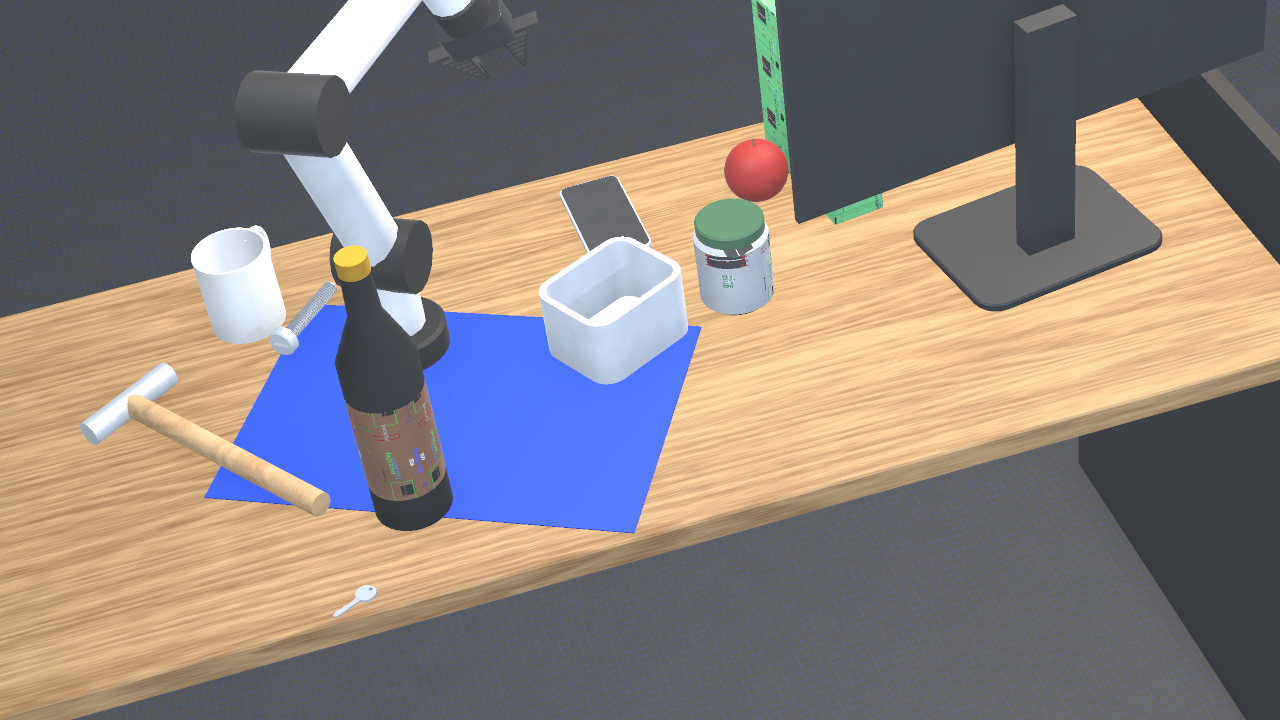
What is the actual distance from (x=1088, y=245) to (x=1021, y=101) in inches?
7.74

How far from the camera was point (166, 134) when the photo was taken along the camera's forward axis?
3.96 metres

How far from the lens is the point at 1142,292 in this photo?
223.1cm

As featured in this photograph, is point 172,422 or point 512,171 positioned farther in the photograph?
point 512,171

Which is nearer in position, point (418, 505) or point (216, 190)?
point (418, 505)

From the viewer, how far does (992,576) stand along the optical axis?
2.90 meters

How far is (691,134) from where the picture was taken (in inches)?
148.31

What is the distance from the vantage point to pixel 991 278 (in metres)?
2.26

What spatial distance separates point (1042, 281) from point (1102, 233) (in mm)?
100

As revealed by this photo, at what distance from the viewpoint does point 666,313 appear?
7.308 feet

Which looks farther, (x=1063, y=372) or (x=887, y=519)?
(x=887, y=519)

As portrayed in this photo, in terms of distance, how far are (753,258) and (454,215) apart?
40.8 cm

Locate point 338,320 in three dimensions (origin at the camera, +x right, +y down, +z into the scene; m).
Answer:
(-0.321, -0.042, 2.353)

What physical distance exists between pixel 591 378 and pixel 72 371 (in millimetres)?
565

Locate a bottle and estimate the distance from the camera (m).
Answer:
(388, 405), 1.991 m

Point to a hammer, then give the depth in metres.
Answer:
(197, 439), 2.194 metres

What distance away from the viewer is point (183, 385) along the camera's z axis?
2302 millimetres

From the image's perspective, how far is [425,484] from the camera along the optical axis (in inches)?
81.21

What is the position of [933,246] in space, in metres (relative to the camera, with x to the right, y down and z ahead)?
(0.308, -0.119, 2.313)
